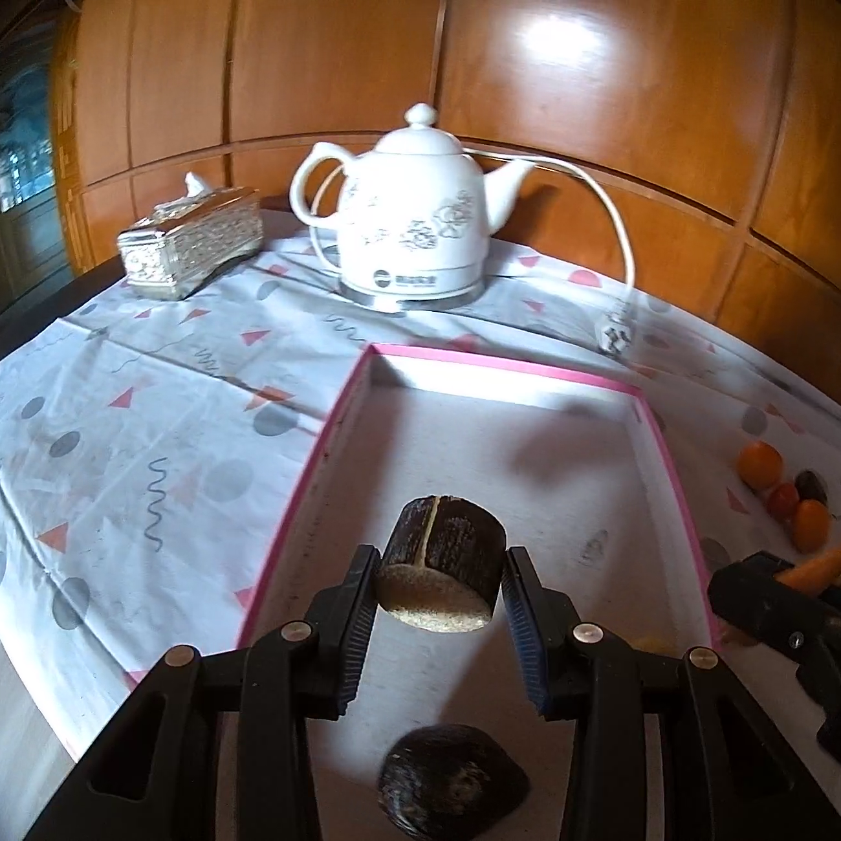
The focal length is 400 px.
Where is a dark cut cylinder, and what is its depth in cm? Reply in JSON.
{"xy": [443, 557], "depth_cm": 9.7}
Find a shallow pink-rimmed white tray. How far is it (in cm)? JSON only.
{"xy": [572, 485], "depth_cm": 21.5}
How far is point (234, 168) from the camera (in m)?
0.475
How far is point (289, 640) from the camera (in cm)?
7.3
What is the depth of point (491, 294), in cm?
38.8
